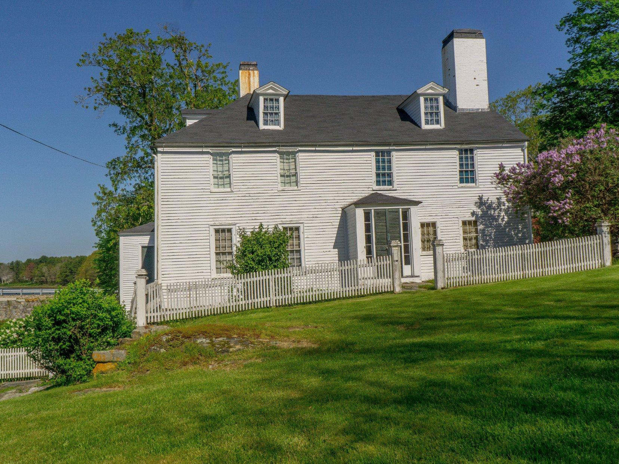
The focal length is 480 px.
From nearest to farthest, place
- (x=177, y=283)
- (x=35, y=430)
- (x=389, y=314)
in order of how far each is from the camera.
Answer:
(x=35, y=430) < (x=389, y=314) < (x=177, y=283)

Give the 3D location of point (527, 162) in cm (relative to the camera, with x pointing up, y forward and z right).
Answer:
(305, 2142, 953)

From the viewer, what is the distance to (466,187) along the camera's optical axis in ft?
70.8

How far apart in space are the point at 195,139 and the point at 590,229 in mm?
15755

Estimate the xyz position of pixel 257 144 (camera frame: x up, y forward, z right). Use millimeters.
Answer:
(3691, 20020, -2198)

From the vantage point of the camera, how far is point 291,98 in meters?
23.8

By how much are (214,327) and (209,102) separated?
954 inches

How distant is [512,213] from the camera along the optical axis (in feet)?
71.5

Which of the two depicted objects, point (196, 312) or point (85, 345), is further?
point (196, 312)

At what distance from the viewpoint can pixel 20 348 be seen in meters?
16.5

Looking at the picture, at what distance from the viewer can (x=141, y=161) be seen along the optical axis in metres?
32.3

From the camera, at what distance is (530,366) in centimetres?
601

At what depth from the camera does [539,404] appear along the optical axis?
4.79 m

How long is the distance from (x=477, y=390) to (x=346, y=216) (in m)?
15.2

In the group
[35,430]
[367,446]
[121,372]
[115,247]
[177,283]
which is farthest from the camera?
[115,247]

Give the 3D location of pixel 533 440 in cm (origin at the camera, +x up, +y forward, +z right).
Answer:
(-173, 403, 185)

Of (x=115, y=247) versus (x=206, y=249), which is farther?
(x=115, y=247)

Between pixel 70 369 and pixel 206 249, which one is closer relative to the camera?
pixel 70 369

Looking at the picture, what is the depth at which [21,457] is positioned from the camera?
16.5 feet

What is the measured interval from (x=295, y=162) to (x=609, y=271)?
1198 centimetres

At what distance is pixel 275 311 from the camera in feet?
50.3

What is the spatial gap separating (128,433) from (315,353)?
3.89m

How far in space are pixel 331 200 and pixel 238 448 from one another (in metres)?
16.5
